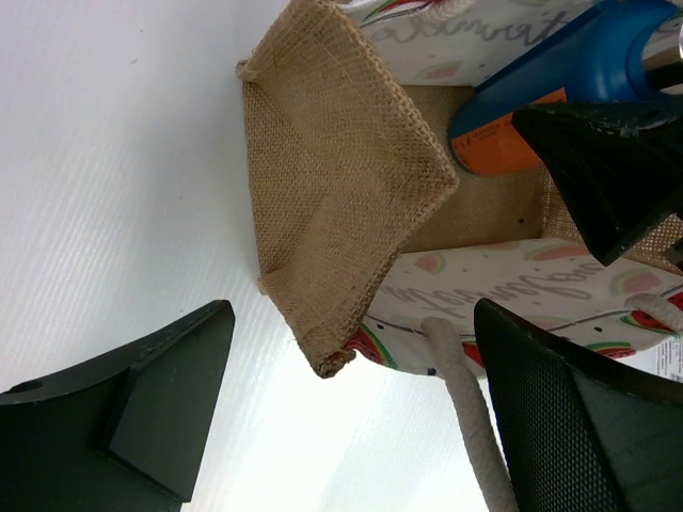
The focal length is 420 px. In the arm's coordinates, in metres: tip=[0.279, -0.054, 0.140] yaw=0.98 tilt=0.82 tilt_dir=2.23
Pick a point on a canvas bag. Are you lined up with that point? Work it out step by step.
Canvas bag: pixel (356, 184)
Going straight down, the gripper lands at: (289, 267)
Offset right in the picture: about 0.008 m
Offset up in the picture: about 0.046 m
Picture right, in the arm's axes = (cos(yaw), sin(yaw)) = (cos(0.98), sin(0.98)) = (0.557, 0.830)
Picture up, in the arm's axes = (-sin(yaw), cos(yaw)) = (-0.830, 0.557)
Move = offset right * picture right + offset up * picture up = 0.008 * (0.557, 0.830) + 0.046 * (-0.830, 0.557) = (-0.034, 0.032) m
New position = tip + move = (0.279, -0.054) + (-0.034, 0.032) = (0.245, -0.022) m
Distance to move = sqrt((-0.034)^2 + 0.032^2) = 0.047 m
Lined up (within 0.02 m)? 0.047 >= 0.02, so no
